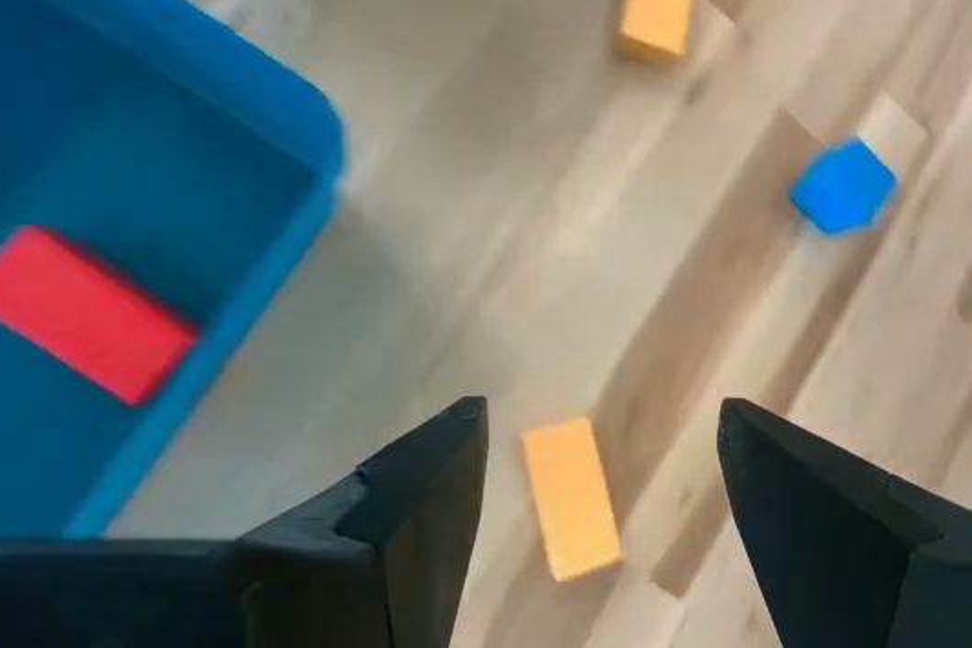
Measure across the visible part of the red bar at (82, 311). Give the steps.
Real size ≈ 3.1 cm
Edge pixels: (54, 355), (110, 269)
Size in pixels = √((110 − 54)² + (355 − 269)²) = 103 px
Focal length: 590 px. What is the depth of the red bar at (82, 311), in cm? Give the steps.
Depth = focal length × real size ÷ size in pixels = 590 × 3.1 ÷ 103 = 17.8 cm
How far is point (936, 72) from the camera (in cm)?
32.5
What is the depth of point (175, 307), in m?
0.223
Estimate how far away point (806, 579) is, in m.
0.077
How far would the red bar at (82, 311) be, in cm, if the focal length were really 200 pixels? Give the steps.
Depth = focal length × real size ÷ size in pixels = 200 × 3.1 ÷ 103 = 6.0 cm
